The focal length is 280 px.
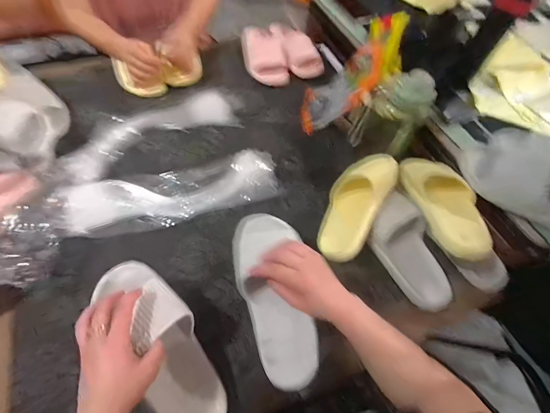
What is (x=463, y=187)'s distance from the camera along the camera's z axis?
53.0cm

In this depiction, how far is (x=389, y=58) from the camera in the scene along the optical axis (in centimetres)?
63.1

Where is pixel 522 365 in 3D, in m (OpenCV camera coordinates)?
(0.577, 0.370, 0.665)

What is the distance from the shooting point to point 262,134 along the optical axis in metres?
0.727

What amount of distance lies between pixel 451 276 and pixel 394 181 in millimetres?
213

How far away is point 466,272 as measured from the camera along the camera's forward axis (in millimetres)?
559

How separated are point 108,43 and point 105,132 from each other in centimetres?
31.4

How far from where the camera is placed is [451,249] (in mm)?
506

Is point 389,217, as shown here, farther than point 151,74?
No

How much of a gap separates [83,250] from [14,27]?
6.018 ft

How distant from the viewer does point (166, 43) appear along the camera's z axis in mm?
772

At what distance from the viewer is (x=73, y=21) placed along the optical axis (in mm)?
797

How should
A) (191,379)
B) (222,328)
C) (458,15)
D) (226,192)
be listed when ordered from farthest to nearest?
(458,15)
(226,192)
(222,328)
(191,379)

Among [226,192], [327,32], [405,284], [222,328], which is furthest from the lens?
[327,32]

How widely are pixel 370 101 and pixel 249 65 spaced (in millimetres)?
411

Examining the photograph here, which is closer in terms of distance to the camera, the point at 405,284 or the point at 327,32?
the point at 405,284

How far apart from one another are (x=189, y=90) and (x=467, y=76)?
2.395 ft

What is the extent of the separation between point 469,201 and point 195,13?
83.0 centimetres

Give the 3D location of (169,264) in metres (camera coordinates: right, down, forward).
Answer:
(-0.198, 0.107, 0.532)

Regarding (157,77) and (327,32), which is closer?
(157,77)

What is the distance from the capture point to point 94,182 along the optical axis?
1.893 ft

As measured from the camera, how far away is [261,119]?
74.3 cm

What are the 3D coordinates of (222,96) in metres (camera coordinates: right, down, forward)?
(-0.140, -0.294, 0.766)
